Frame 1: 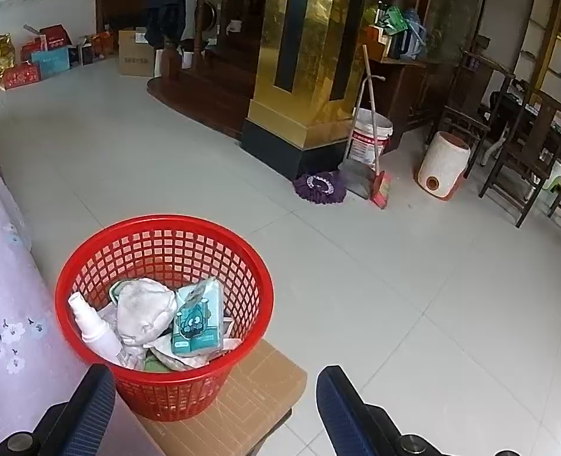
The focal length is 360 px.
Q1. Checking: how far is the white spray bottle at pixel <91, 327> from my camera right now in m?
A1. About 0.279 m.

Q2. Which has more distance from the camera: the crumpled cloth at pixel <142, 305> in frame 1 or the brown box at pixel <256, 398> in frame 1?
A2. The brown box.

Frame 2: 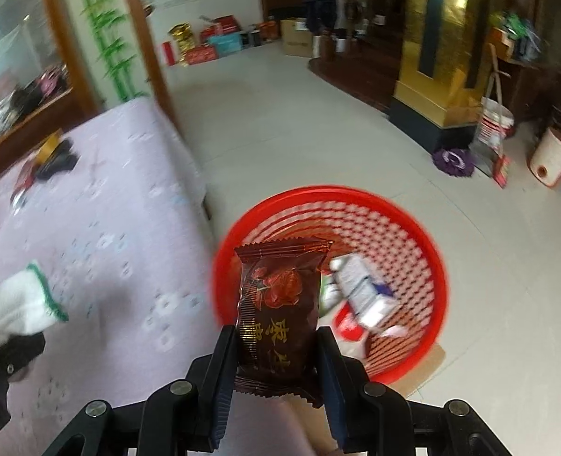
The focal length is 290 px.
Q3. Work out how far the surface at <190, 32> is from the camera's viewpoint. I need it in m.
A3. About 3.214 m.

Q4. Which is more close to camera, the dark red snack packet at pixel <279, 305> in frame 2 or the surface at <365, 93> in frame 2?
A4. The dark red snack packet at pixel <279, 305> in frame 2.

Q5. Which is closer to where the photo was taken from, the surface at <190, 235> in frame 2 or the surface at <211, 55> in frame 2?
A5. The surface at <190, 235> in frame 2.

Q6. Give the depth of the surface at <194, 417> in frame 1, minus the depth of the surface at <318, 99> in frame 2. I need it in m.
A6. -1.787 m.

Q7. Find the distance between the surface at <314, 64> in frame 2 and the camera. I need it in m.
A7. About 2.659 m.

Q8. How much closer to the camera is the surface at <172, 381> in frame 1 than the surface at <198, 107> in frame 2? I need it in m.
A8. 2.026 m.

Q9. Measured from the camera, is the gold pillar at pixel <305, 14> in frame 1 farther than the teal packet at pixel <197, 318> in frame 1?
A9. Yep.

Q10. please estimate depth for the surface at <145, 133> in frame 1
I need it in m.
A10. About 2.237 m.

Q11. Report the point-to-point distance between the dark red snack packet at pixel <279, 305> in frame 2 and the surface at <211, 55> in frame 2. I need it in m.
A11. About 4.068 m.

